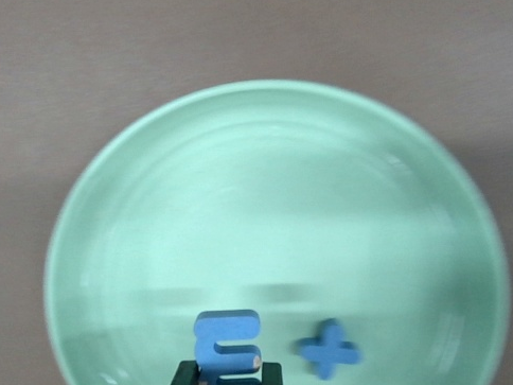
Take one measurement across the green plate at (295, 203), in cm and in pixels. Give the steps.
Physical span ≈ 19.3 cm
Edges: (51, 241), (506, 280)
Span in the image = sqrt((506 - 51)^2 + (280 - 241)^2) = 457 px
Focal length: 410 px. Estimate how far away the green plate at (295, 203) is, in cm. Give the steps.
Depth = focal length * physical span / span in the image = 410 * 19.3 / 457 = 17.3 cm
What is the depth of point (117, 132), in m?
0.191
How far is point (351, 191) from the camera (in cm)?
18.6
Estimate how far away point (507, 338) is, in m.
0.205
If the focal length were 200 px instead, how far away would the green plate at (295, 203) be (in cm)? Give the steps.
Depth = focal length * physical span / span in the image = 200 * 19.3 / 457 = 8.4 cm
